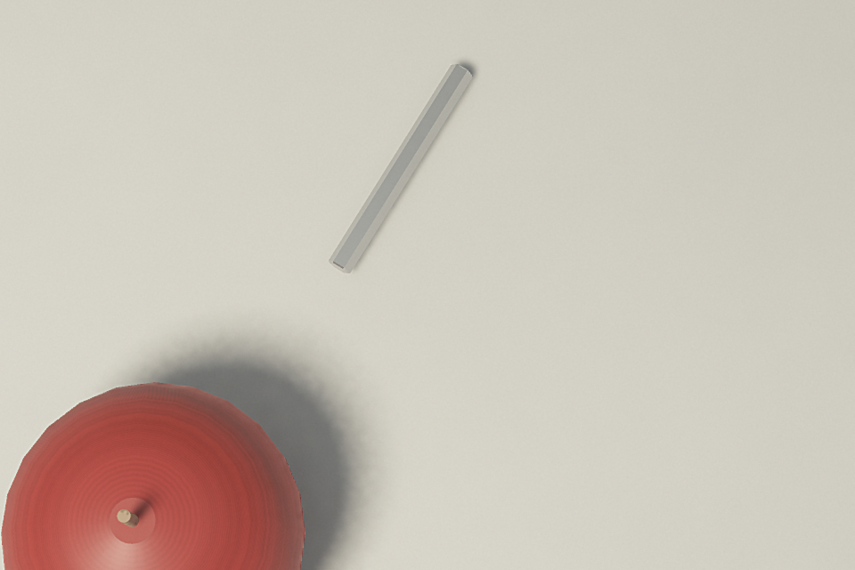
What's the spatial distance between the spot at (x=119, y=239) and the spot at (x=536, y=524)?
(a) 1.7 centimetres (b) 6.1 centimetres (c) 3.2 centimetres (d) 11.4 centimetres
Answer: (d)
how far the spot at (x=94, y=403) from the spot at (x=40, y=404)
(a) 4.7 centimetres (b) 3.1 centimetres (c) 7.2 centimetres
Answer: (a)
Along the viewing direction, how far away is the spot at (x=536, y=524)?
(a) 44.7 centimetres (b) 64.7 centimetres
Answer: (a)
What's the distance between the spot at (x=170, y=189) and the spot at (x=172, y=550)?
(a) 40.3 centimetres (b) 20.4 centimetres (c) 10.3 centimetres (d) 79.5 centimetres
Answer: (c)
Of the spot at (x=172, y=550) and the spot at (x=119, y=239), which has the smaller depth?
(a) the spot at (x=172, y=550) (b) the spot at (x=119, y=239)
Answer: (a)
Is the spot at (x=650, y=164) in excess of 100 centimetres from the lens?
(a) No (b) Yes
Answer: (a)
